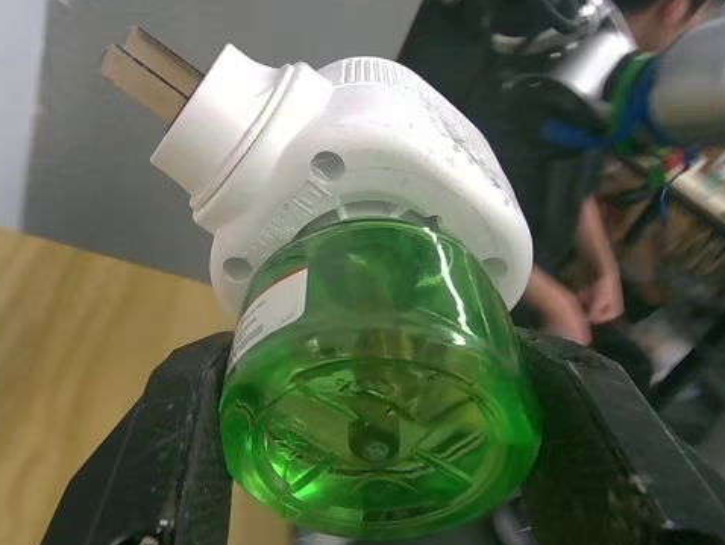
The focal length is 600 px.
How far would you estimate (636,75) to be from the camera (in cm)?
33.4

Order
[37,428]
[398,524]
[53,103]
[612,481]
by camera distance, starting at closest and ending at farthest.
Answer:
[612,481] < [398,524] < [37,428] < [53,103]

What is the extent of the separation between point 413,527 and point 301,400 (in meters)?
0.03

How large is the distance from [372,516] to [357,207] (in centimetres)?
4.6

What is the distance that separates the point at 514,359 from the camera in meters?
0.08

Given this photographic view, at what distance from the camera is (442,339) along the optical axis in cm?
7.2

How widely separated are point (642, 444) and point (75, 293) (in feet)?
1.36

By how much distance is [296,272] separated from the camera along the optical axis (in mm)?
85

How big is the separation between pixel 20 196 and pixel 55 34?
0.18m

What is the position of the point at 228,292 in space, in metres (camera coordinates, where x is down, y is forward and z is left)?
(0.004, 0.104, 0.024)

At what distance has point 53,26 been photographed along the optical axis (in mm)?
578

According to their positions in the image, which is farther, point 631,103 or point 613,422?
point 631,103

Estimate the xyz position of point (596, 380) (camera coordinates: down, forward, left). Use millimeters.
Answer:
(13, 74, -29)

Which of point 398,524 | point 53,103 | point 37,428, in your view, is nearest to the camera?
point 398,524

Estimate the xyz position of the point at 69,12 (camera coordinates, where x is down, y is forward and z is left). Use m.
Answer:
(-0.260, 0.579, 0.294)

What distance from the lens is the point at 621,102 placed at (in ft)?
1.11

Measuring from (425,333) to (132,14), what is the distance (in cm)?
62.9

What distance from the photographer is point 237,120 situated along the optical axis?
0.316 ft

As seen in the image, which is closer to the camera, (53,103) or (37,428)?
(37,428)

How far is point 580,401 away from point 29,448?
1.026ft

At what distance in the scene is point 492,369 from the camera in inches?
2.88

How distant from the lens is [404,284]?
0.08m

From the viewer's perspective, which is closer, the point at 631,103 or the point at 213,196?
the point at 213,196
